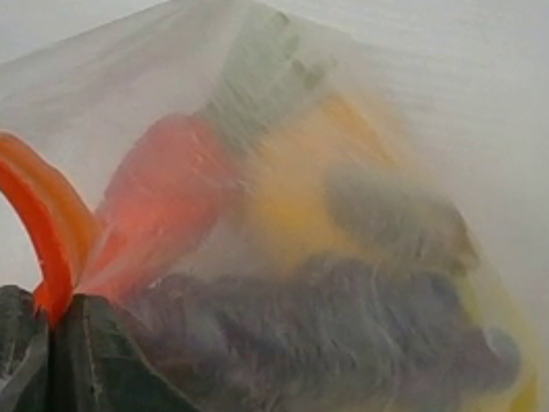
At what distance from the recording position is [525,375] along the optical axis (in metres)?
0.373

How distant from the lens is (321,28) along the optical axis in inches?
16.70

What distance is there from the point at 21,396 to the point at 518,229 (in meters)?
0.319

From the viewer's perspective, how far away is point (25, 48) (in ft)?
1.440

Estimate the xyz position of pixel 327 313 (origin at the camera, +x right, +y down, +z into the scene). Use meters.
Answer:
(0.018, 0.041, 0.356)

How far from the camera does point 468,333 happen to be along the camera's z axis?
368 mm

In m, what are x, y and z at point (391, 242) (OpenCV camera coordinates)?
(0.043, 0.014, 0.374)

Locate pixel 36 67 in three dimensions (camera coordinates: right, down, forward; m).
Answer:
(-0.117, -0.068, 0.431)

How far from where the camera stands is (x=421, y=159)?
1.322 feet

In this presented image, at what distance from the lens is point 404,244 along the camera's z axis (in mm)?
374

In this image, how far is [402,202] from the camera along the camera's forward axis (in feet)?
1.253

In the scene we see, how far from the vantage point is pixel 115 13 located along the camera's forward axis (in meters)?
0.438

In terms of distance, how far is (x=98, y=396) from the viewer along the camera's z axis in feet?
0.313
